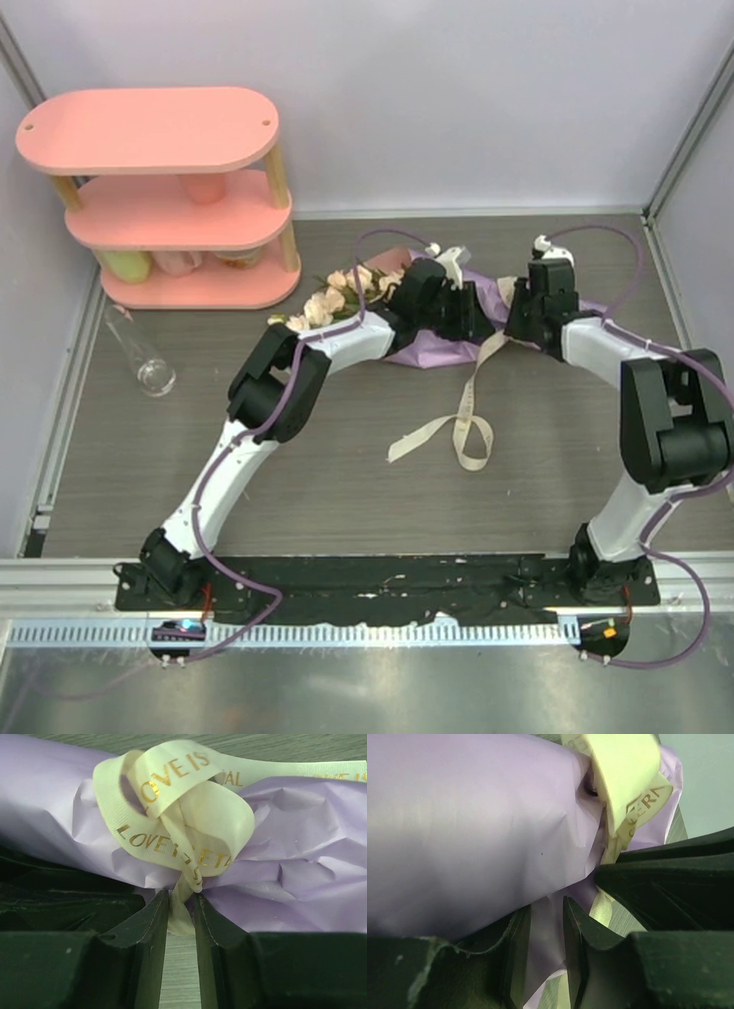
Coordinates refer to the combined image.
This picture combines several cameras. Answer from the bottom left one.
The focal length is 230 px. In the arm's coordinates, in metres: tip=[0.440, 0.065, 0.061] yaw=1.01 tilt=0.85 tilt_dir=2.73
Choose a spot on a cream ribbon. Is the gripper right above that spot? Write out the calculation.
Cream ribbon: pixel (183, 808)
Spot straight below the gripper: (180, 898)
Gap right in the picture ≈ 0.008 m
Gap up in the picture ≈ 0.051 m
Picture right, in the arm's axes = (cos(yaw), sin(yaw)) = (cos(1.01), sin(1.01)) = (0.532, 0.847)
Picture up, in the arm's axes = (-sin(yaw), cos(yaw)) = (-0.847, 0.532)
Move = gap right × picture right + gap up × picture up = 0.008 × (0.532, 0.847) + 0.051 × (-0.847, 0.532) = (-0.039, 0.034) m
New position = tip + move = (0.440, 0.065) + (-0.039, 0.034) = (0.401, 0.099) m
Distance to move = √((-0.039)² + 0.034²) = 0.052 m
Lined up (within 0.02 m)? 0.052 ≥ 0.02, so no
